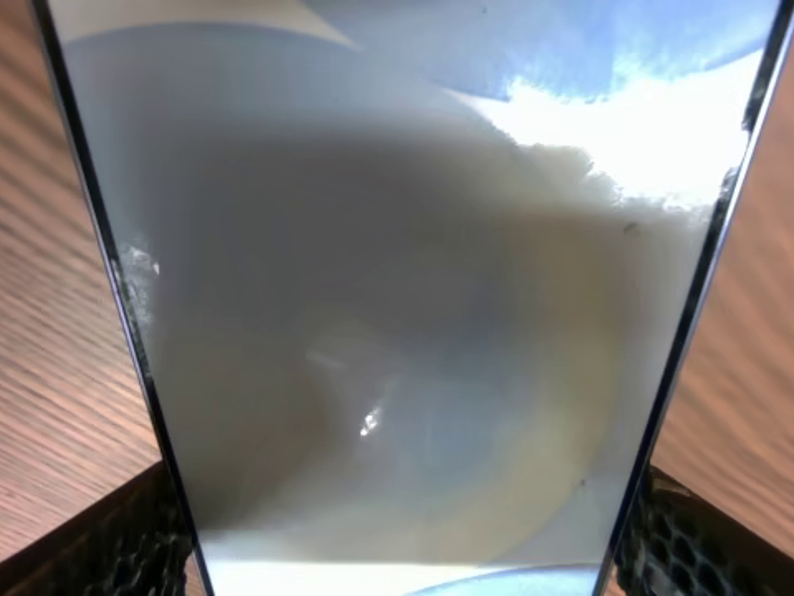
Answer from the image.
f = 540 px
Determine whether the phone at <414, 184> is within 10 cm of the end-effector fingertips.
Yes

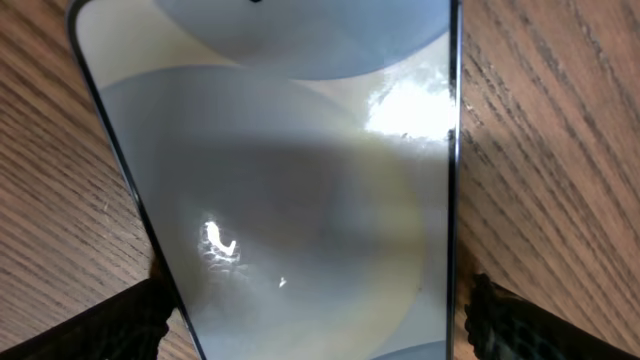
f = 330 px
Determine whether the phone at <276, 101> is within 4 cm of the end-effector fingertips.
No

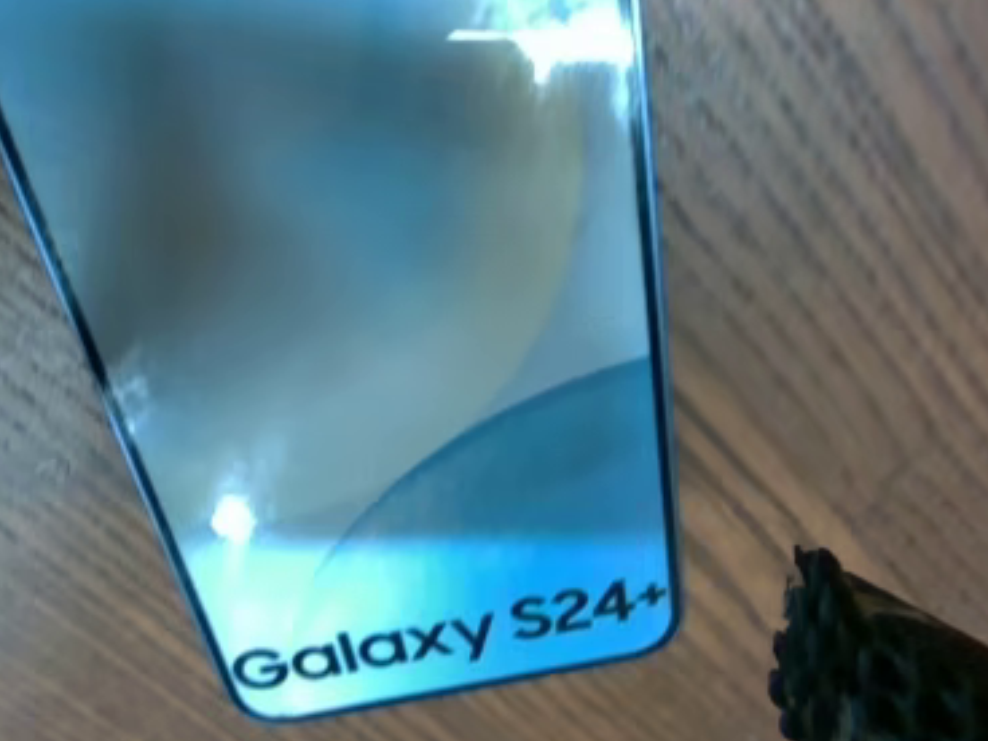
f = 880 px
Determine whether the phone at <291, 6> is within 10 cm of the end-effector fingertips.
Yes

